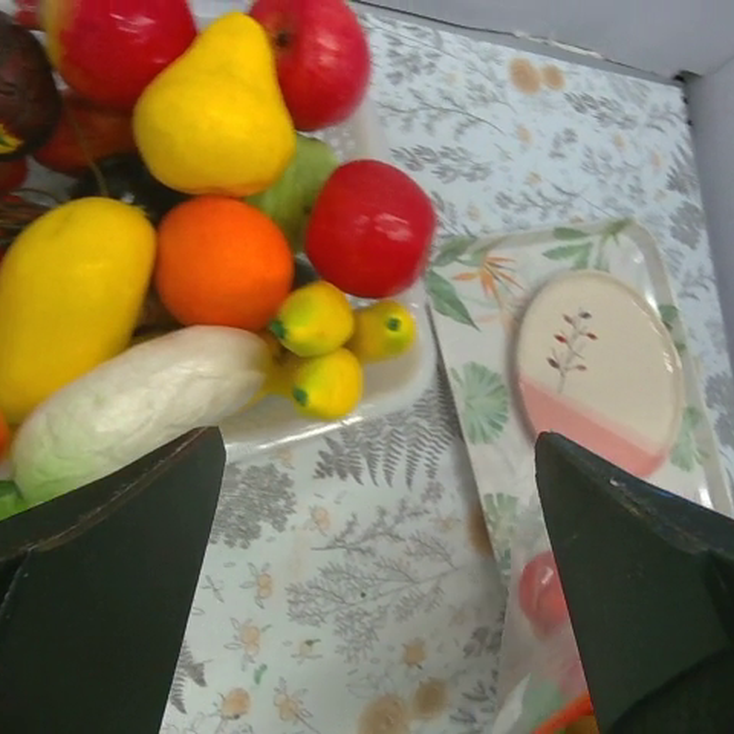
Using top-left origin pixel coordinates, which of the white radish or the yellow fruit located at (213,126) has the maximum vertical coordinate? the white radish
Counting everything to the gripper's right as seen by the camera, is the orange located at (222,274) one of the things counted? no
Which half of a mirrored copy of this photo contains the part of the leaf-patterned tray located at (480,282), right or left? left
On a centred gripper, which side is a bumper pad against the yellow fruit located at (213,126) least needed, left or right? right
